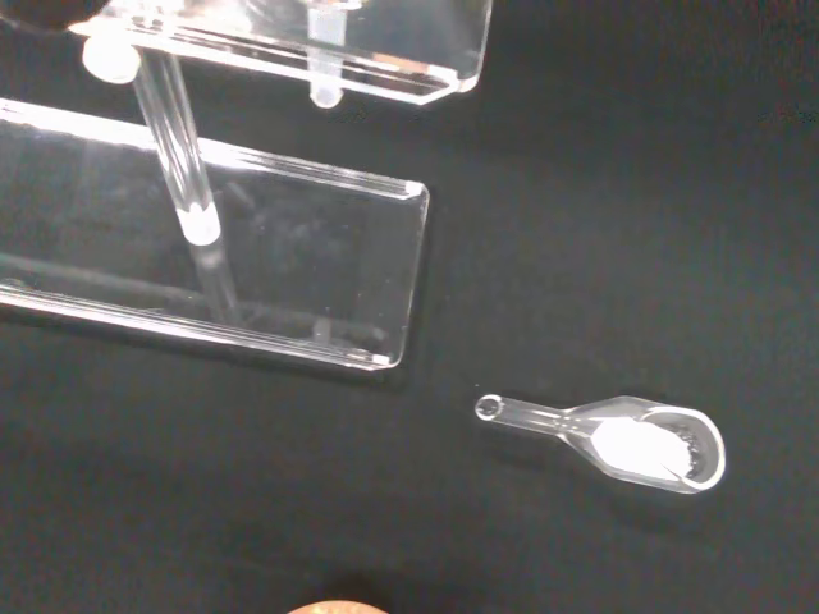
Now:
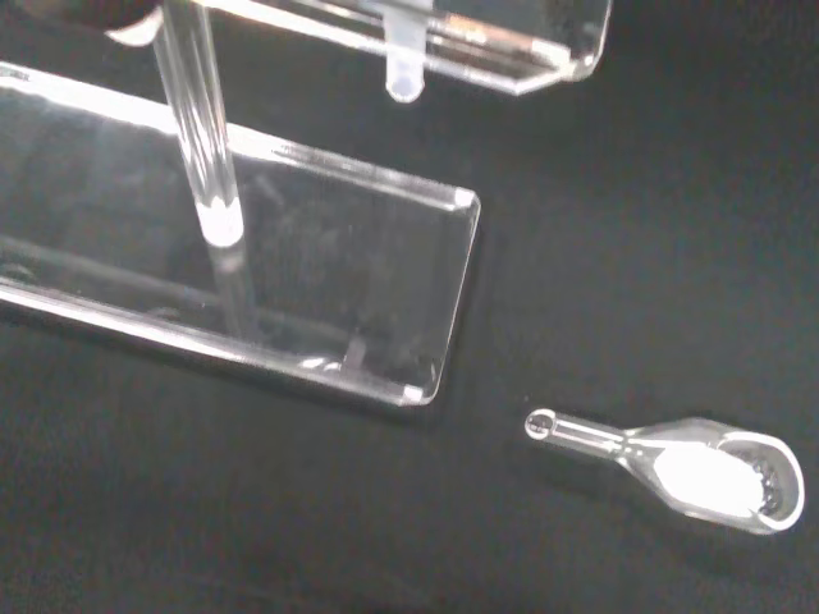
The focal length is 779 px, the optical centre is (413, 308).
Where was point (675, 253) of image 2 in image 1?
[612, 249]
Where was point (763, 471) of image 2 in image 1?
[688, 439]
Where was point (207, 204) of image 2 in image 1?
[186, 209]
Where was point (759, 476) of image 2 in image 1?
[685, 444]
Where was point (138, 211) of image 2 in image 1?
[125, 221]
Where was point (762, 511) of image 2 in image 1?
[688, 474]
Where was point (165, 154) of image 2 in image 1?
[146, 168]
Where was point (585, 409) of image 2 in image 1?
[530, 390]
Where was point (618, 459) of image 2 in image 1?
[558, 435]
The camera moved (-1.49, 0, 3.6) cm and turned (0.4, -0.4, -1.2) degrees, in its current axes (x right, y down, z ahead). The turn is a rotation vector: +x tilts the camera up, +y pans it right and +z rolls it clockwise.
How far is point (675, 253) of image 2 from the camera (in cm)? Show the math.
Same point in image 1: (612, 249)
Lens distortion: small
Corrected for the turn = (612, 249) rotated by (-0.4, 0.4, 1.2) degrees = (619, 259)
Parallax in x = 619 - 675 = -56 px
Pixels from centre = 619 - 413 = 206 px
Depth = (focal length · move right - pixels from centre · move ahead) / parallax = (779 · (-1.49) - 206 · 3.6) / (-56) = (-1160.71 - 741.6) / (-56) = -1902.31 / (-56) = 34.0 cm
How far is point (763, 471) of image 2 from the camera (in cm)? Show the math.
Same point in image 1: (688, 439)
Lens distortion: small
Corrected for the turn = (688, 439) rotated by (-0.4, 0.4, 1.2) degrees = (692, 451)
Parallax in x = 692 - 763 = -71 px
Pixels from centre = 692 - 413 = 279 px
Depth = (focal length · move right - pixels from centre · move ahead) / parallax = (779 · (-1.49) - 279 · 3.6) / (-71) = (-1160.71 - 1004.4) / (-71) = -2165.11 / (-71) = 30.5 cm
